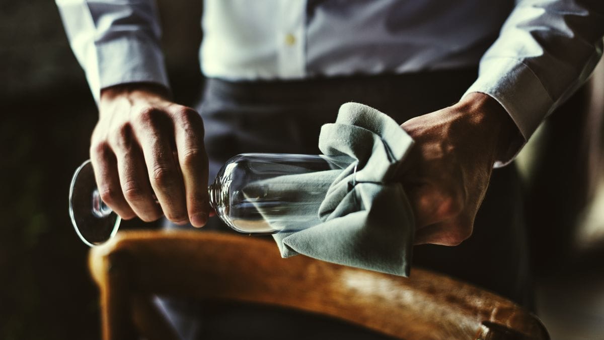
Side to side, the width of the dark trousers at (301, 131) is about 41.0 cm.
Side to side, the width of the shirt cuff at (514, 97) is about 7.1 cm.
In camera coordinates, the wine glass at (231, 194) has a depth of 51.6 cm.
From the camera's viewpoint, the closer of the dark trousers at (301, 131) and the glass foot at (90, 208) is the glass foot.
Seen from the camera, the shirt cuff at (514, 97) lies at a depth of 55.9 cm.
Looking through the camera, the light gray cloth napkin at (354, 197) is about 46.6 cm away.
